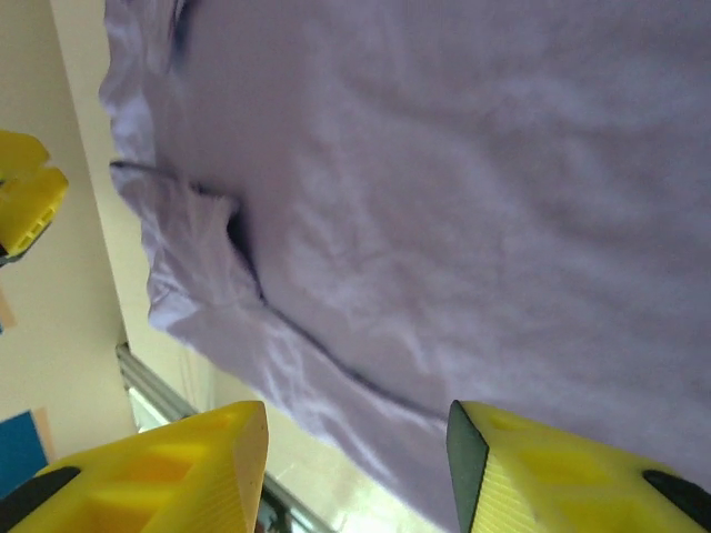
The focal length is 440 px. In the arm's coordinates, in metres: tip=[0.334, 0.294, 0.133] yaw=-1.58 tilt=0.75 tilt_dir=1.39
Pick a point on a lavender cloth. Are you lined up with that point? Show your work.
Lavender cloth: pixel (468, 180)
Spot straight below the gripper: (556, 277)
Gap right in the picture ≈ -0.042 m
Gap up in the picture ≈ 0.034 m
Picture right, in the arm's axes = (cos(yaw), sin(yaw)) = (cos(-1.58), sin(-1.58)) = (-0.009, -1.000)
Picture up, in the arm's axes = (-sin(yaw), cos(yaw)) = (1.000, -0.009)
Move = gap right * picture right + gap up * picture up = -0.042 * (-0.009, -1.000) + 0.034 * (1.000, -0.009) = (0.034, 0.042) m
Target = tip + move = (0.334, 0.294) + (0.034, 0.042) = (0.368, 0.336) m
Distance to move = sqrt(0.034^2 + 0.042^2) = 0.054 m
Lined up (within 0.02 m)? 0.054 >= 0.02, so no
